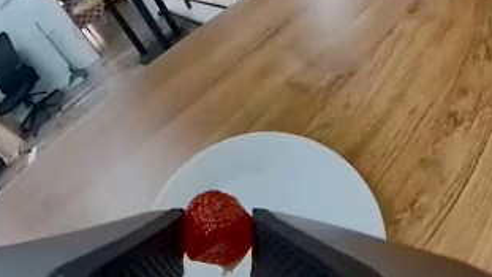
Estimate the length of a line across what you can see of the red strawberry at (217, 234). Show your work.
Physical size ≈ 2.4 cm
Endpoints: (217, 190), (217, 265)
Size in pixels = 265 − 190 = 75 px
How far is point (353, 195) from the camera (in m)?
0.12
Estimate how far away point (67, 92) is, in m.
2.25
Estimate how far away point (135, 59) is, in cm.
207.2
